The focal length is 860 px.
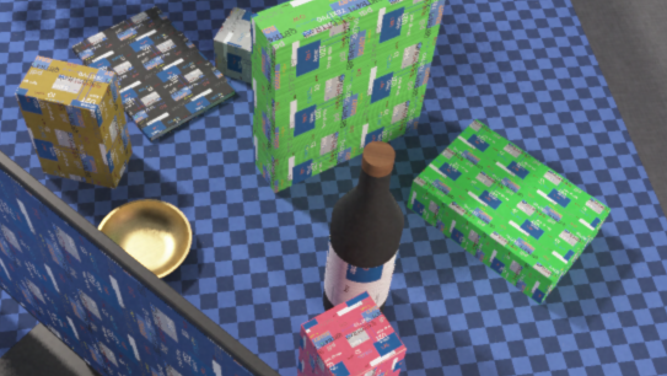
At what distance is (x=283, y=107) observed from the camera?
39.10 inches

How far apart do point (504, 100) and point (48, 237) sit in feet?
2.507

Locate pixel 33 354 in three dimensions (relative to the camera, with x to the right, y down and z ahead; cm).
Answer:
(-33.6, 18.6, 98.2)

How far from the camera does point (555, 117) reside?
123.4cm

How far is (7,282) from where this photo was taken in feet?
2.948

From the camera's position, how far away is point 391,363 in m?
0.830

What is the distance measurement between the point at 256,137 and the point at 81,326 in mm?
380

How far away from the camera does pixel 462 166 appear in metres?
1.098

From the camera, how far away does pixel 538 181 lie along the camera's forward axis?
1.092 m

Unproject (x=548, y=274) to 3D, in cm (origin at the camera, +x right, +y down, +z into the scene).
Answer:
(25.3, 10.1, 101.7)

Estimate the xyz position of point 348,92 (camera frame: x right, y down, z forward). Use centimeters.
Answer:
(1.8, -11.6, 104.3)

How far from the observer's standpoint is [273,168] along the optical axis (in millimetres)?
1091

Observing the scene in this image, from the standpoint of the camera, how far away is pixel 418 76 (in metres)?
1.102

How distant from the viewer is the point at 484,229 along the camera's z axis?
1.047 meters
